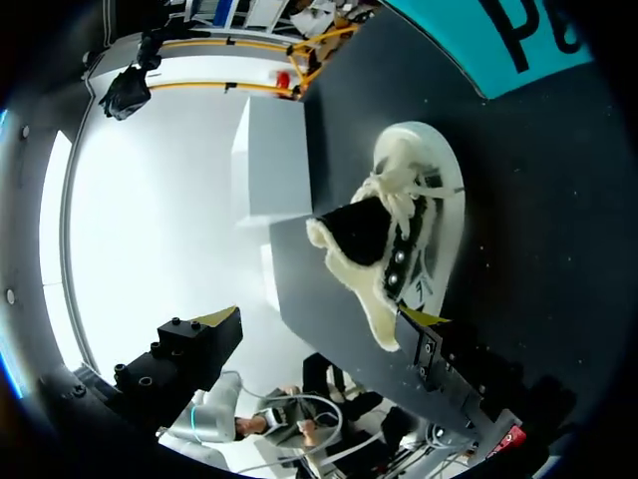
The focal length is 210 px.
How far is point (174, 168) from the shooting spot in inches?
51.20

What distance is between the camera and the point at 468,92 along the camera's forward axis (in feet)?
0.455

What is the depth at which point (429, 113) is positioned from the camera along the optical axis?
19.0cm

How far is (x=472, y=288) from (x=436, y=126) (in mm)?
180

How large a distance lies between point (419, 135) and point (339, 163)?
0.691 ft

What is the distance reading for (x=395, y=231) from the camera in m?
0.158

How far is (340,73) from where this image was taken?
31.7 cm

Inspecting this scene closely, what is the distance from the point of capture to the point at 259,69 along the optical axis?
161.7 cm

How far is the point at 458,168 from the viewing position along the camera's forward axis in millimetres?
165

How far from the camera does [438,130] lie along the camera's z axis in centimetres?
18.6

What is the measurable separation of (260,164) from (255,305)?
1.368 m

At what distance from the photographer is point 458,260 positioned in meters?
0.187

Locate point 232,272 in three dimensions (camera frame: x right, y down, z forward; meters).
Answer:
(-0.662, 0.268, 1.474)

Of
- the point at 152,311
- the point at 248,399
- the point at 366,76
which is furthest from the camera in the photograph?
the point at 248,399

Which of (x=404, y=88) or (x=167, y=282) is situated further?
(x=167, y=282)

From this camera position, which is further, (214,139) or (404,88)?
(214,139)

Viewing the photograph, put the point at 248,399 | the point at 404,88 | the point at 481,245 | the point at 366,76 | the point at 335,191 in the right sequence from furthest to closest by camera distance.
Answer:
the point at 248,399, the point at 335,191, the point at 366,76, the point at 404,88, the point at 481,245

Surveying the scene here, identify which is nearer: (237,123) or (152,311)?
(152,311)

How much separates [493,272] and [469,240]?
0.140 ft

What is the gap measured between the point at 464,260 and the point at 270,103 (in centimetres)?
49.3

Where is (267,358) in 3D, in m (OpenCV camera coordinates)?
(-0.443, 1.012, 1.509)

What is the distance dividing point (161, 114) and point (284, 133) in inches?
69.22

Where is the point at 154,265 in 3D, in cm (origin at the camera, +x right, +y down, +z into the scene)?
(-122.1, 21.0, 117.7)
